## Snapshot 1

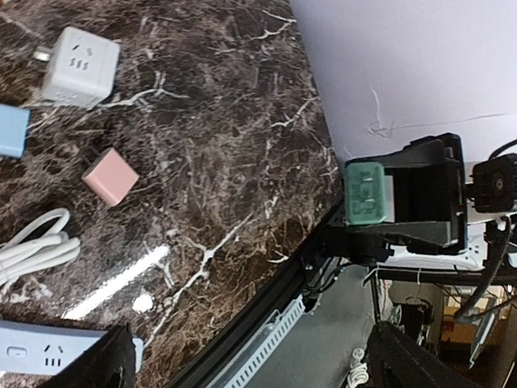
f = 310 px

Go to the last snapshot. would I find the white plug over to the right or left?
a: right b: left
b
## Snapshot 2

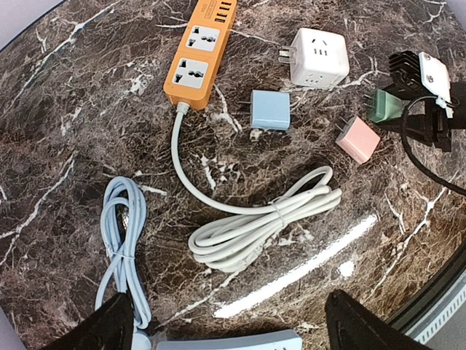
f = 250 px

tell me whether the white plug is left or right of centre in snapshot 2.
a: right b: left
a
